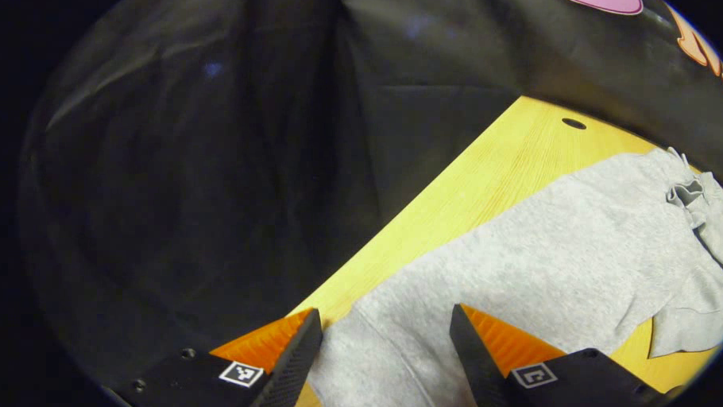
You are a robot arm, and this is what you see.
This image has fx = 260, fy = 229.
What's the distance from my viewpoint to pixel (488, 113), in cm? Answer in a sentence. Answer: The camera is separated from pixel (488, 113) by 51.0 cm.
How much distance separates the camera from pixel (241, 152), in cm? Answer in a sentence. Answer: The distance from the camera to pixel (241, 152) is 34.0 cm.
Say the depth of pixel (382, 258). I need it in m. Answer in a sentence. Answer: The range from the camera to pixel (382, 258) is 0.190 m.
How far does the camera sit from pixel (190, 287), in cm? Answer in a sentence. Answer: Pixel (190, 287) has a depth from the camera of 32.2 cm.
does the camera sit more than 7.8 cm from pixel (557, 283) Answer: Yes.
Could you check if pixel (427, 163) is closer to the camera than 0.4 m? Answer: No.
